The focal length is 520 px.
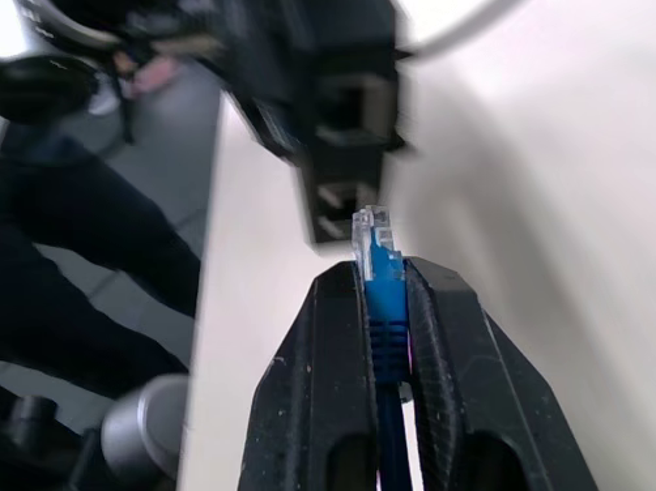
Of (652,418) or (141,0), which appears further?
(141,0)

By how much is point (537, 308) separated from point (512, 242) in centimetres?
3.5

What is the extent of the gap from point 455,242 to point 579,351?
72 millimetres

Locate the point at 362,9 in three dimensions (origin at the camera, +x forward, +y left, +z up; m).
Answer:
(0.096, -0.007, 0.045)

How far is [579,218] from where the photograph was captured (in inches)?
8.61

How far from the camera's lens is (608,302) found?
0.631 ft

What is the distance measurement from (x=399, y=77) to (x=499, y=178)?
16.9 cm

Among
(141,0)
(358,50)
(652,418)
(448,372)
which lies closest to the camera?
(448,372)

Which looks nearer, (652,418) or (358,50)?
(358,50)

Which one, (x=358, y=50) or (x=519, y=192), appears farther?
(x=519, y=192)

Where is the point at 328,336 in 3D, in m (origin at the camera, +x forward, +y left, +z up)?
(0.070, 0.000, -0.012)

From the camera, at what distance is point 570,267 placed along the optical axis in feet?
0.679

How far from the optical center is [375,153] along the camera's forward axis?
10.9 centimetres

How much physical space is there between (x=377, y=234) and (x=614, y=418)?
122 mm

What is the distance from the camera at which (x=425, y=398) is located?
0.071 m

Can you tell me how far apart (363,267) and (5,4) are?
255mm

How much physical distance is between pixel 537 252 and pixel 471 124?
0.092 m

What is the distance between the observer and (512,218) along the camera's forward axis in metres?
0.232

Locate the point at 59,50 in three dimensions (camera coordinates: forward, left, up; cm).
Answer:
(25.0, 13.3, 9.7)

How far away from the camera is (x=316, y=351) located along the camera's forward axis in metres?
0.068

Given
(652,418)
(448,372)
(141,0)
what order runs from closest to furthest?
(448,372)
(652,418)
(141,0)

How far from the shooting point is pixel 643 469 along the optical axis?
0.519 feet

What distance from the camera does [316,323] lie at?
0.237ft
